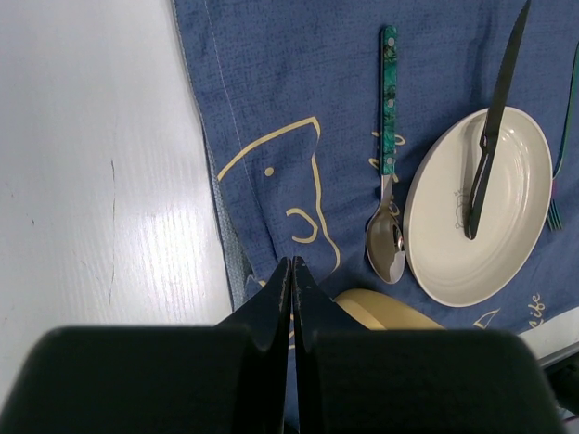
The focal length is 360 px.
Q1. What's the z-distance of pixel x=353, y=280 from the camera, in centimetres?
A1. Somewhere near 31.8 centimetres.

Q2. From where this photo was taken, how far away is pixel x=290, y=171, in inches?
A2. It's 10.7 inches away.

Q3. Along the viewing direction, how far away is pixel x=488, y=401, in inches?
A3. Estimated at 1.1 inches.

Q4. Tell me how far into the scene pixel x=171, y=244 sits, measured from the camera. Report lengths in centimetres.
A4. Depth: 25.4 centimetres.

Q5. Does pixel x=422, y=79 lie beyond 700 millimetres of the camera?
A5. No.

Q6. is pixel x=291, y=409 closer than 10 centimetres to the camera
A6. Yes.

